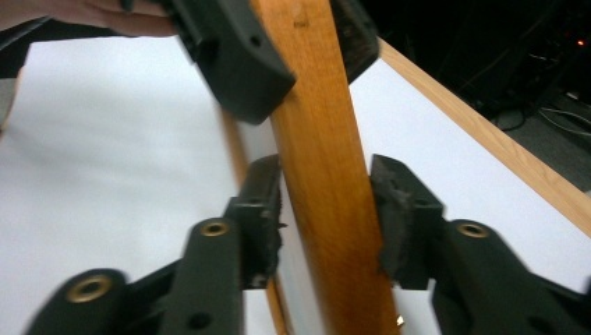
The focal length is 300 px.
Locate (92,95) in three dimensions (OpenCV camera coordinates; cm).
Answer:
(-24.6, -8.7, 36.6)

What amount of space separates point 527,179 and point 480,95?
50.89 inches

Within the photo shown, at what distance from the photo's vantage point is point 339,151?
89 millimetres

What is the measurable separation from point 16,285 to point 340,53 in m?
0.27

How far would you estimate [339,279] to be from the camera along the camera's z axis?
9.2 cm

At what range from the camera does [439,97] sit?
1.555ft

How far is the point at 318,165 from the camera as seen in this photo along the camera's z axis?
89mm

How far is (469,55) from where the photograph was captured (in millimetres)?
1381

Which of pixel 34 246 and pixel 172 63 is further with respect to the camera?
pixel 172 63

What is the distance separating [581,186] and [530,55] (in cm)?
62.1

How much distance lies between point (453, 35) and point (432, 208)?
5.319 feet

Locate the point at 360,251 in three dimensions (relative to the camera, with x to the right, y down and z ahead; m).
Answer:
(0.020, 0.026, 0.091)

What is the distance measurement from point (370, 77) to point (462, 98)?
50.30 inches

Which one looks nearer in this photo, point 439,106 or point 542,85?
point 439,106

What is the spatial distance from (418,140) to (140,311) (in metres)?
0.36

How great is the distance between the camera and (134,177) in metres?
0.28

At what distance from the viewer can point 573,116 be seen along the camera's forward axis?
1626 millimetres

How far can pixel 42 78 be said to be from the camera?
1.244 ft

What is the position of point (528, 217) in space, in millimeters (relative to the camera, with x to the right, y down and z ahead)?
(230, 49, 296)

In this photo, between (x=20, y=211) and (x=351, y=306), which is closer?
(x=351, y=306)

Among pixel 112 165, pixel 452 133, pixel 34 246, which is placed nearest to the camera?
pixel 34 246

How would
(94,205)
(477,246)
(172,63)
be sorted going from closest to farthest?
(477,246) → (94,205) → (172,63)

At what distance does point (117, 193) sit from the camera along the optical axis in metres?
0.27
